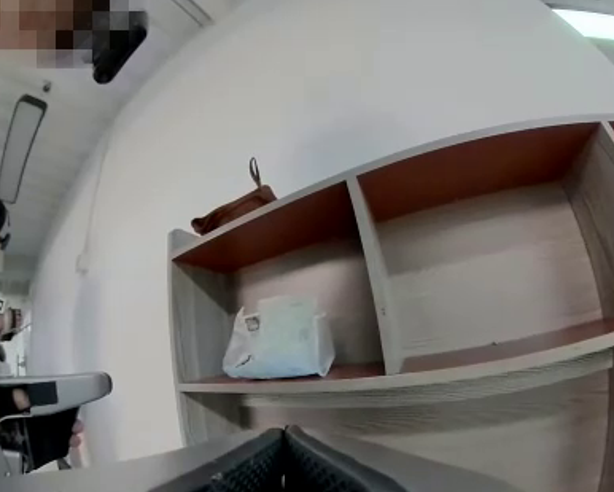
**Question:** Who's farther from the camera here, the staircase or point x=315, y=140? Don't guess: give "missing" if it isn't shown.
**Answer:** missing

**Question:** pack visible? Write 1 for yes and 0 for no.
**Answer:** 1

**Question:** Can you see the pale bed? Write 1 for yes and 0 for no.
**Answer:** 0

